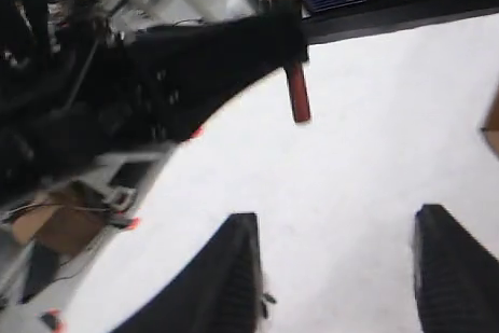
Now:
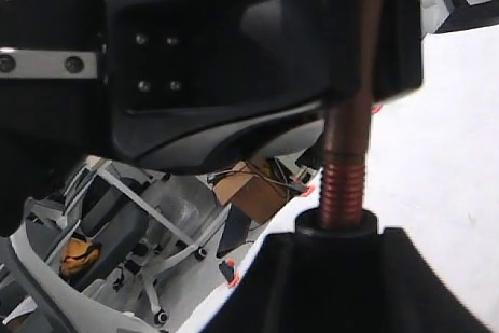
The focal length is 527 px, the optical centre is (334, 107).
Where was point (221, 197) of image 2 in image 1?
[21, 236]
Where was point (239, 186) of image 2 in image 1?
[43, 221]
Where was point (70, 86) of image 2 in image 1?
out of view
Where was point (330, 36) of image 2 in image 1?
moved
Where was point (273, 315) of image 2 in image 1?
on the gripper
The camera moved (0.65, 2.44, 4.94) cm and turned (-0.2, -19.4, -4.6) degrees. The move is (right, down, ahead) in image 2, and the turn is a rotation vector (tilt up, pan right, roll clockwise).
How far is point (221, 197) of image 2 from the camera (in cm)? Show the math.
Match in image 1: (21, 236)
Lens distortion: small
Corrected for the turn = (21, 236) rotated by (0.2, 19.4, 4.6) degrees = (221, 202)
Shift in y = 202 − 197 = 5 px, too small to triangulate
Depth by eye ≈ 269.7 cm
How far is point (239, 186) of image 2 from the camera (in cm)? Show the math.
Match in image 1: (43, 221)
Lens distortion: small
Corrected for the turn = (43, 221) rotated by (0.2, 19.4, 4.6) degrees = (239, 192)
Shift in y = 192 − 186 = 6 px, too small to triangulate
Depth by eye ≈ 265.2 cm
